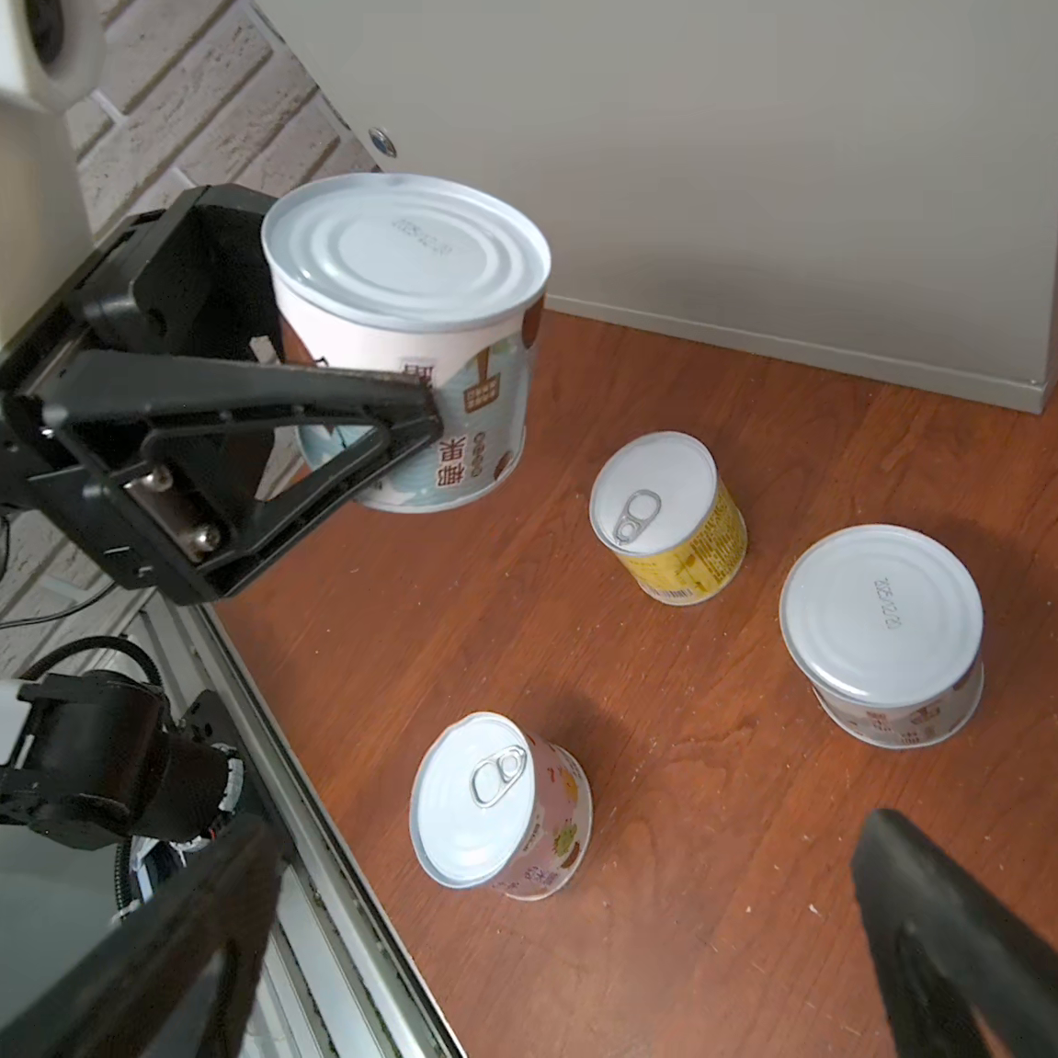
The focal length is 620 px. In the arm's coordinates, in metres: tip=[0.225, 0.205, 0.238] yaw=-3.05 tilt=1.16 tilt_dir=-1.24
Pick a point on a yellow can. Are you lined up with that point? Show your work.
Yellow can: at (666, 518)
Where the gripper would land if lowered vertically: (828, 928)
Error right in the picture ≈ -0.031 m
Error up in the picture ≈ 0.171 m
Picture right, in the arm's axes = (cos(yaw), sin(yaw)) = (cos(-3.05), sin(-3.05)) = (-0.996, -0.091)
Picture up, in the arm's axes = (-sin(yaw), cos(yaw)) = (0.091, -0.996)
Move = error right · picture right + error up · picture up = -0.031 · (-0.996, -0.091) + 0.171 · (0.091, -0.996) = (0.046, -0.167) m
New position = tip + move = (0.225, 0.205) + (0.046, -0.167) = (0.271, 0.038) m
Length of the move = √(0.046² + (-0.167)²) = 0.173 m
Lined up (within 0.02 m)? 0.173 ≥ 0.02, so no
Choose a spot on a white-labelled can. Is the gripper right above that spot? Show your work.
White-labelled can: at (409, 337)
Where the gripper would land if lowered vertically: (828, 928)
Error right in the picture ≈ -0.024 m
Error up in the picture ≈ 0.098 m
Picture right, in the arm's axes = (cos(yaw), sin(yaw)) = (cos(-3.05), sin(-3.05)) = (-0.996, -0.091)
Picture up, in the arm's axes = (-sin(yaw), cos(yaw)) = (0.091, -0.996)
Move = error right · picture right + error up · picture up = -0.024 · (-0.996, -0.091) + 0.098 · (0.091, -0.996) = (0.033, -0.095) m
New position = tip + move = (0.225, 0.205) + (0.033, -0.095) = (0.258, 0.110) m
Length of the move = √(0.033² + (-0.095)²) = 0.101 m
Lined up (within 0.02 m)? 0.101 ≥ 0.02, so no
